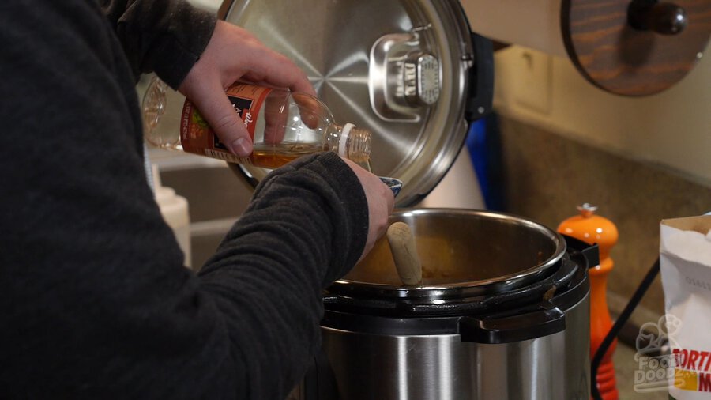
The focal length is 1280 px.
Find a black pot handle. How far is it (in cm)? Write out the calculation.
Position in the image: (512, 326)
Endpoints: (459, 333), (565, 320)
Span in pixels = √((565 − 459)² + (333 − 320)²) = 107 px
True span ≈ 9.1 cm
Depth = focal length × true span ÷ span in pixels = 1280 × 9.1 ÷ 107 = 108.9 cm
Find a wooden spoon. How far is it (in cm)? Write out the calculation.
Position in the image: (404, 254)
Endpoints: (395, 222), (414, 284)
Span in pixels = √((414 − 395)² + (284 − 222)²) = 65 px
True span ≈ 6.2 cm
Depth = focal length × true span ÷ span in pixels = 1280 × 6.2 ÷ 65 = 122.1 cm
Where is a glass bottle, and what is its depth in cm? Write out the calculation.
Position in the image: (262, 120)
Endpoints: (144, 115), (370, 137)
Span in pixels = √((370 − 144)² + (137 − 115)²) = 227 px
True span ≈ 22.4 cm
Depth = focal length × true span ÷ span in pixels = 1280 × 22.4 ÷ 227 = 126.3 cm
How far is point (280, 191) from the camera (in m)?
1.019
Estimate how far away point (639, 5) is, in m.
1.399
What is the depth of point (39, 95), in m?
0.866
